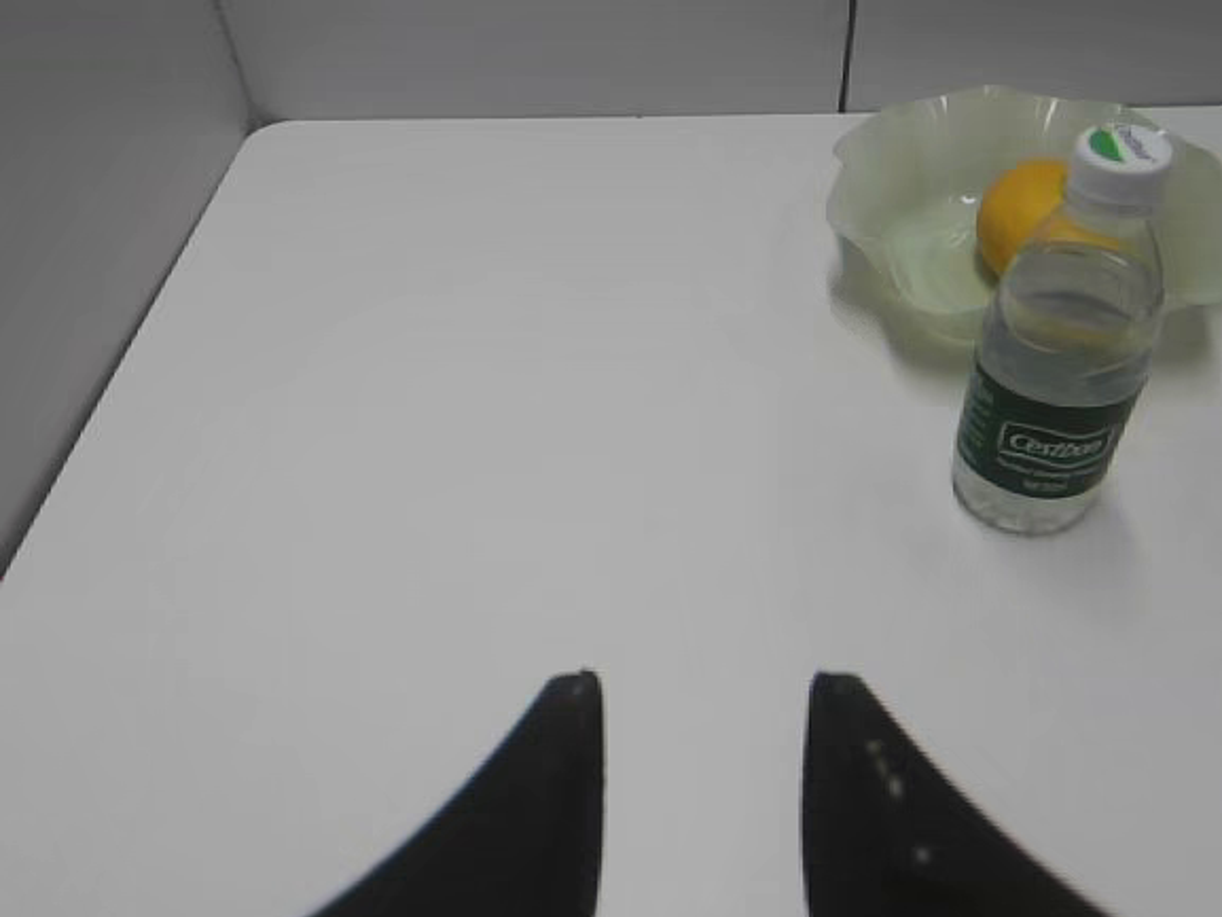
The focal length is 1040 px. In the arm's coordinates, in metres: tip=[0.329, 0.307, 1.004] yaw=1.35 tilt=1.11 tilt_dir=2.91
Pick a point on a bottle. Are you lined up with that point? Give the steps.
Bottle: pixel (1059, 361)
Going straight down, the gripper lands: below the picture
Offset right in the picture ≈ 0.138 m
Offset up in the picture ≈ 0.234 m
Picture right, in the arm's axes = (cos(yaw), sin(yaw)) = (cos(1.35), sin(1.35)) = (0.219, 0.976)
Picture up, in the arm's axes = (-sin(yaw), cos(yaw)) = (-0.976, 0.219)
Move = offset right × picture right + offset up × picture up = 0.138 × (0.219, 0.976) + 0.234 × (-0.976, 0.219) = (-0.198, 0.186) m
New position = tip + move = (0.329, 0.307) + (-0.198, 0.186) = (0.131, 0.493) m
Distance to move = √((-0.198)² + 0.186²) = 0.272 m
Lined up (within 0.02 m)? 0.272 ≥ 0.02, so no
